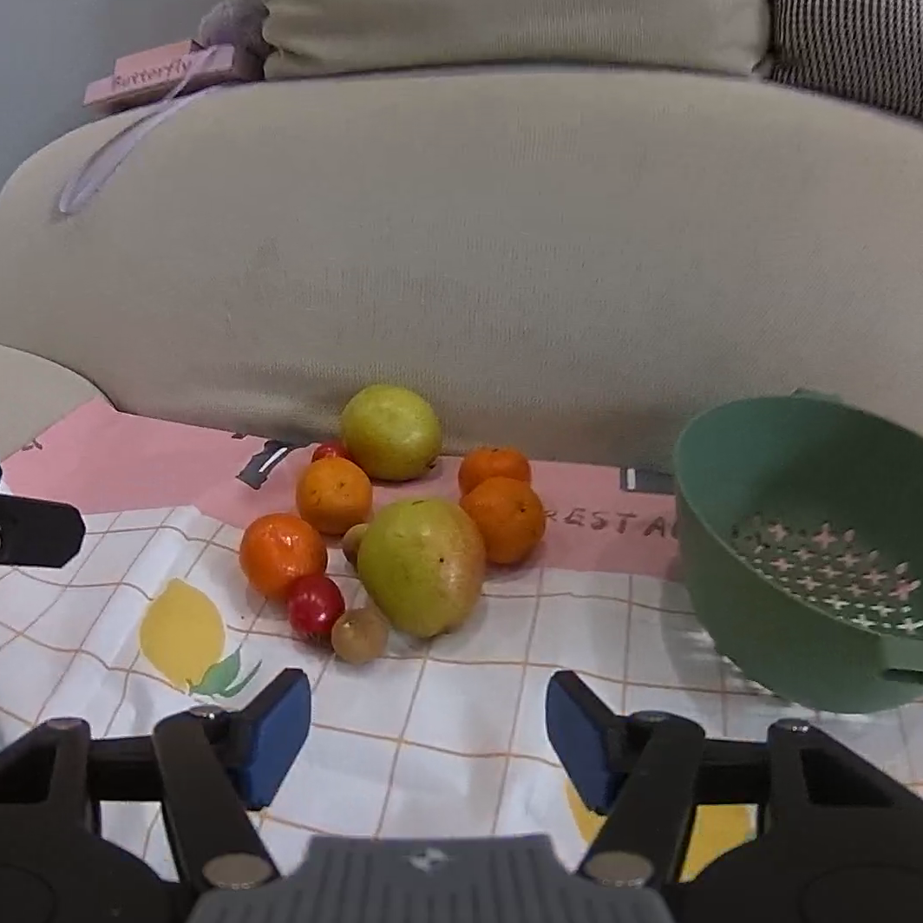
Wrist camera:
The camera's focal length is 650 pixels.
**Question:** In the real world, how wide is the big green-yellow pear located at (421, 564) (metres)?
**Answer:** about 0.064 m

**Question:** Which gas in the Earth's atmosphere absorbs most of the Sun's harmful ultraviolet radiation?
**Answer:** Ozone absorbs most of the Sun's harmful ultraviolet radiation.

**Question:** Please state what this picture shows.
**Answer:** The picture shows a gripper facing a group of assorted fruit and a green colander on a patterned cloth in front of a beige cushioned surface.

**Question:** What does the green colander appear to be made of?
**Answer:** It appears to be plastic.

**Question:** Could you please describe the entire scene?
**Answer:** Several green-yellow, orange, red and brownish fruits are clustered on a pink and white cloth printed with grid lines and lemons. A green colander stands to the right, and a beige upholstered surface with cushions rises behind. The dark jaws of a gripper with blue pads are visible in the foreground.

